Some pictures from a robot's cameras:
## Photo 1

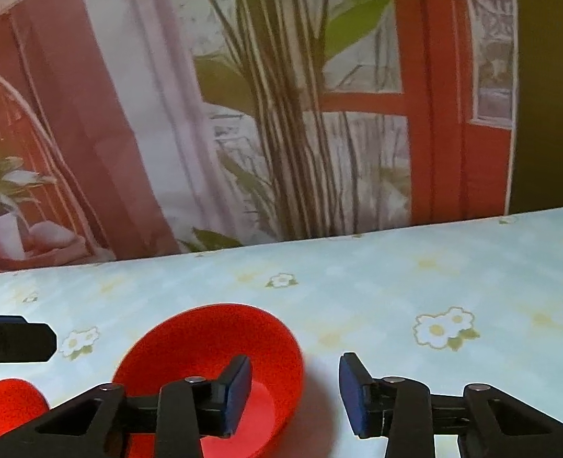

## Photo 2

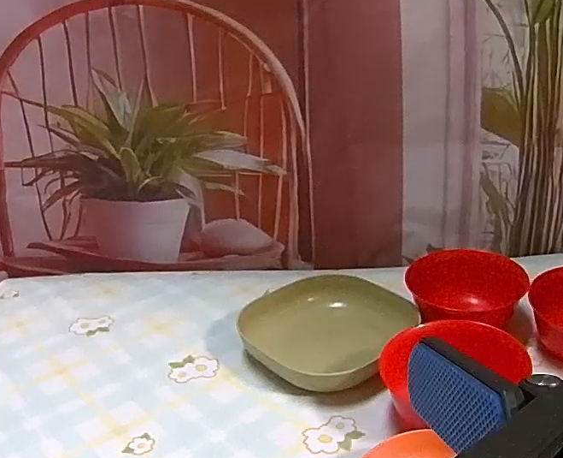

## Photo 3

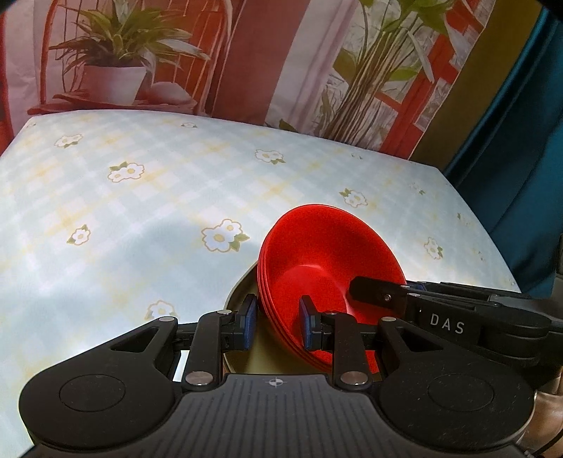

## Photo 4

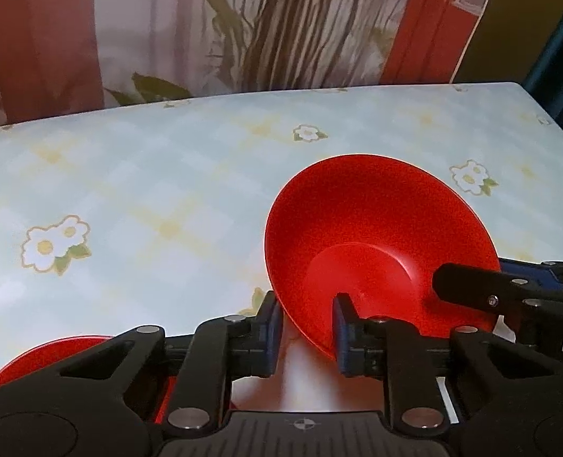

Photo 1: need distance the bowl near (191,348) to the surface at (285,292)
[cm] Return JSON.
{"result_cm": 10.5}
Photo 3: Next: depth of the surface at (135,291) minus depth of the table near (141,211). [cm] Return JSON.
{"result_cm": -5.0}
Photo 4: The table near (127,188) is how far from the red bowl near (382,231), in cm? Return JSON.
{"result_cm": 15.3}
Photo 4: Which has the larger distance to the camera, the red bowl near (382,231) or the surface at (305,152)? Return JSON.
{"result": "surface at (305,152)"}
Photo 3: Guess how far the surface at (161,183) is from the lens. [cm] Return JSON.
{"result_cm": 26.5}
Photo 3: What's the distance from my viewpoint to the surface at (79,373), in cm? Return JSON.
{"result_cm": 5.0}
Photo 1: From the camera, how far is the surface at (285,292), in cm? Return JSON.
{"result_cm": 32.1}
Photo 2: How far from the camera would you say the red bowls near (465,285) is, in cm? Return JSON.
{"result_cm": 58.6}
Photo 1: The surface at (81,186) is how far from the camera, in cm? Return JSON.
{"result_cm": 45.7}
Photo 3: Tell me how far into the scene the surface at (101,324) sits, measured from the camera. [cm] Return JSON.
{"result_cm": 15.7}
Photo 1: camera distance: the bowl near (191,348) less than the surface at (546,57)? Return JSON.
{"result": true}
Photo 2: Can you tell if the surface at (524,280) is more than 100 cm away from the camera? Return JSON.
{"result": false}
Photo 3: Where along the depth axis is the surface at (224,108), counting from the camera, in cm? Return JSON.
{"result_cm": 46.8}
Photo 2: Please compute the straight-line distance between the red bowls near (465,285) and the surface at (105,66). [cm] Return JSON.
{"result_cm": 45.0}
